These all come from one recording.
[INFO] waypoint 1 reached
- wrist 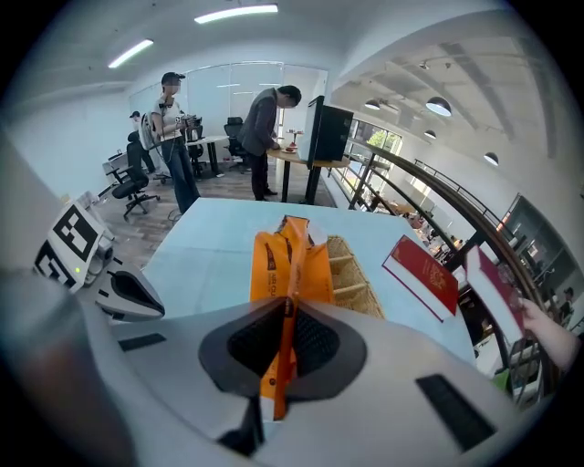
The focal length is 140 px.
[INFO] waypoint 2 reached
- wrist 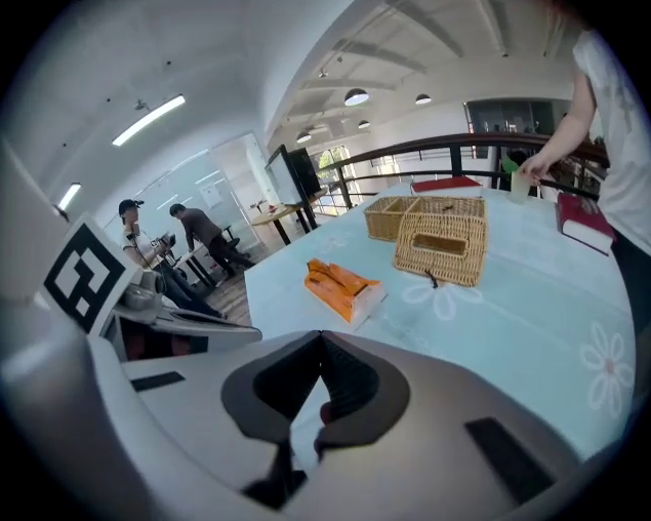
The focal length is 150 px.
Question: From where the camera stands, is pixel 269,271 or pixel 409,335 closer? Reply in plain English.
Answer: That's pixel 409,335.

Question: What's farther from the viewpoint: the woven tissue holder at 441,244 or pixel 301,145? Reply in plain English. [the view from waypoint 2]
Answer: Probably pixel 301,145.

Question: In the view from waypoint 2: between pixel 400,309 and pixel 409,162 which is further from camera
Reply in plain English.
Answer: Farther: pixel 409,162

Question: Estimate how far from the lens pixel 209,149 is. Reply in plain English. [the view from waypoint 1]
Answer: It's roughly 7.7 feet from the lens.

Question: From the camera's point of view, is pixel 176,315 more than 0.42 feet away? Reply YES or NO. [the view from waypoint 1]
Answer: YES

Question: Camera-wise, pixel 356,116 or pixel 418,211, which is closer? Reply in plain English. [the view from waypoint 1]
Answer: I'd say pixel 418,211.

